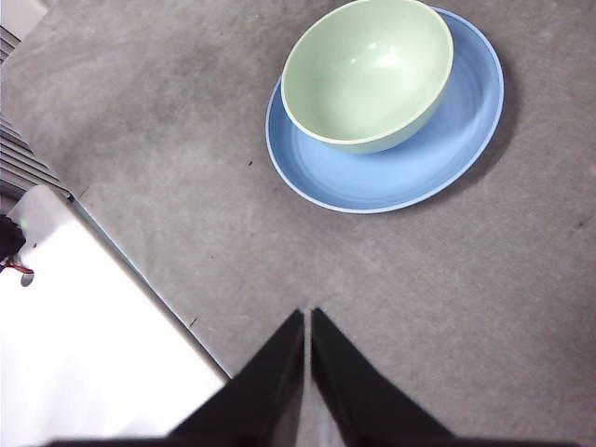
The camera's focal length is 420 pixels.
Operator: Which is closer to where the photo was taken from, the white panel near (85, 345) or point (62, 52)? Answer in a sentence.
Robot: Of the white panel near (85, 345) and point (62, 52), the lower depth value goes to the white panel near (85, 345).
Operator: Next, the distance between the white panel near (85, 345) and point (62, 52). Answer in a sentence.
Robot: The estimated distance from point (62, 52) to the white panel near (85, 345) is 42.1 centimeters.
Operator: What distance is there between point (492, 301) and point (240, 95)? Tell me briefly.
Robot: distance from point (492, 301) to point (240, 95) is roughly 31.3 centimeters
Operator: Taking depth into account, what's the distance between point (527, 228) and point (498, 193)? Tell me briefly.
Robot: The estimated distance from point (498, 193) to point (527, 228) is 3.3 centimeters.
